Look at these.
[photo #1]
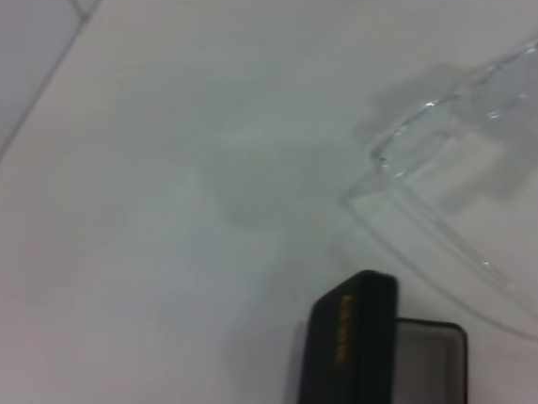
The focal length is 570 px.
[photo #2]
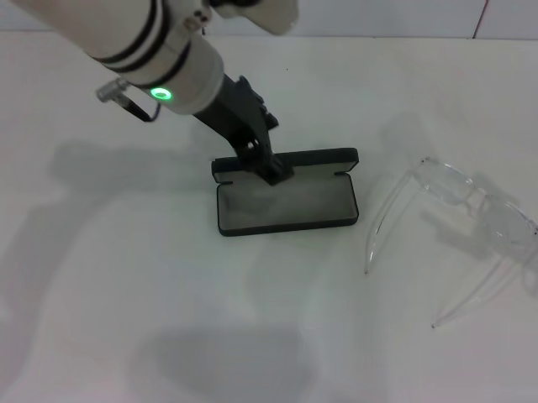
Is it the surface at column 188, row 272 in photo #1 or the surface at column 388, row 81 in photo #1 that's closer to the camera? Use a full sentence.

The surface at column 188, row 272 in photo #1 and the surface at column 388, row 81 in photo #1 differ in depth, and the closer of them is the surface at column 188, row 272 in photo #1.

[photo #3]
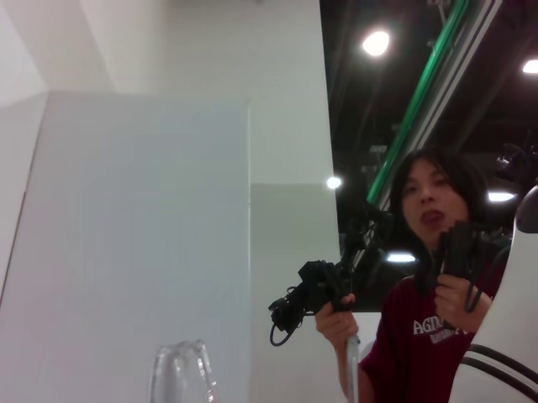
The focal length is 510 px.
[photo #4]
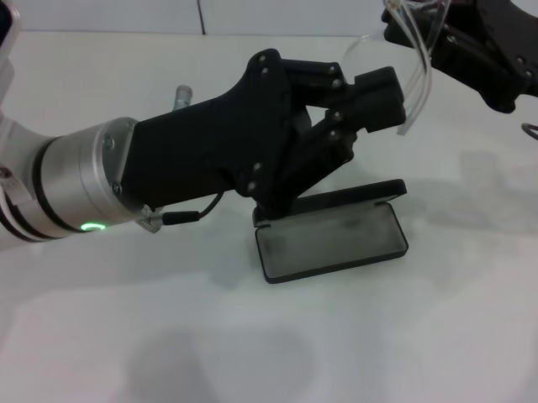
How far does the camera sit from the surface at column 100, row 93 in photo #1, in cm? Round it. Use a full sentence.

Looking through the camera, the surface at column 100, row 93 in photo #1 is about 44 centimeters away.

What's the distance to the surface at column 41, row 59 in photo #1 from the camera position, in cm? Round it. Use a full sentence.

The camera is separated from the surface at column 41, row 59 in photo #1 by 44 centimeters.

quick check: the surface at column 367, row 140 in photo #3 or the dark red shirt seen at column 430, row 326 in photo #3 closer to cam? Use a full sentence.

Between the surface at column 367, row 140 in photo #3 and the dark red shirt seen at column 430, row 326 in photo #3, the one that comes first in depth is the dark red shirt seen at column 430, row 326 in photo #3.

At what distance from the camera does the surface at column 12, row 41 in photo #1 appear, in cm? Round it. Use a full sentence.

The surface at column 12, row 41 in photo #1 is at a depth of 40 centimeters.

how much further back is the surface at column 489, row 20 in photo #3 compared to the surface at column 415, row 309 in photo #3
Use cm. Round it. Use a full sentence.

The surface at column 489, row 20 in photo #3 is farther from the camera than the surface at column 415, row 309 in photo #3 by 234 centimeters.

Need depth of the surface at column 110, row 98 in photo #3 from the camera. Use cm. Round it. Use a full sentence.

As far as I can tell, the surface at column 110, row 98 in photo #3 is 105 centimeters from the camera.

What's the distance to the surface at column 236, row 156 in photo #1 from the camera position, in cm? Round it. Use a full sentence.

In camera coordinates, the surface at column 236, row 156 in photo #1 has a depth of 39 centimeters.

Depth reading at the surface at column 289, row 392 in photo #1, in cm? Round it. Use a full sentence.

Looking through the camera, the surface at column 289, row 392 in photo #1 is about 31 centimeters away.

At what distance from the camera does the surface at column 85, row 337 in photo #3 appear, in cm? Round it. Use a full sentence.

The image puts the surface at column 85, row 337 in photo #3 at a depth of 83 centimeters.

